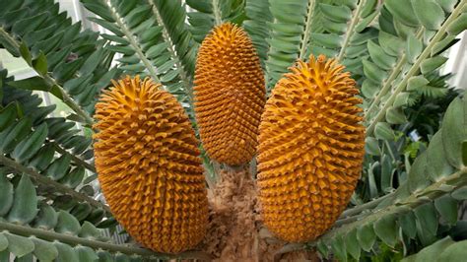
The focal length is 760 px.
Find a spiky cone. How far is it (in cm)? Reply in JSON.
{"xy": [309, 150], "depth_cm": 137.3}
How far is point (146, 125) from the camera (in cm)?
138.0
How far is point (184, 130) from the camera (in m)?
1.449
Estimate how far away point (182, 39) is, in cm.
203.2
